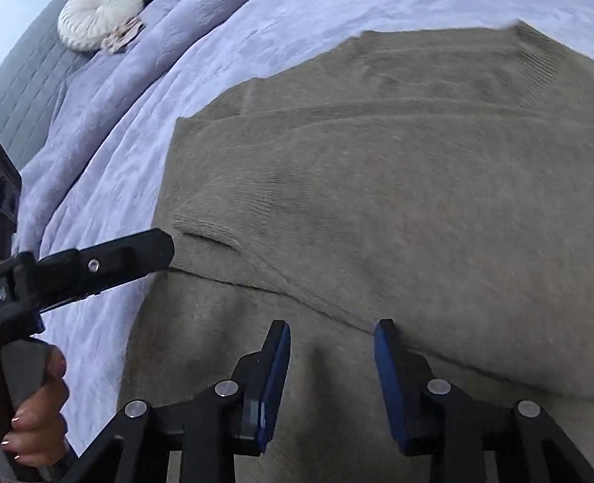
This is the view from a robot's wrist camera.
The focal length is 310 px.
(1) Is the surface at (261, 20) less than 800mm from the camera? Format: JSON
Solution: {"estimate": true}
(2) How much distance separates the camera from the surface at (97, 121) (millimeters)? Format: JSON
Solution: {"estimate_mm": 434}
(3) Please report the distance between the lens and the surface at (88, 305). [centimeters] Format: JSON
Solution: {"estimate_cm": 33.4}
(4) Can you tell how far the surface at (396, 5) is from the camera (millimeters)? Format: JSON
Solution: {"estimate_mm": 208}
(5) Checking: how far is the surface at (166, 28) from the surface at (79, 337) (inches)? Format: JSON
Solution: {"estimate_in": 19.6}
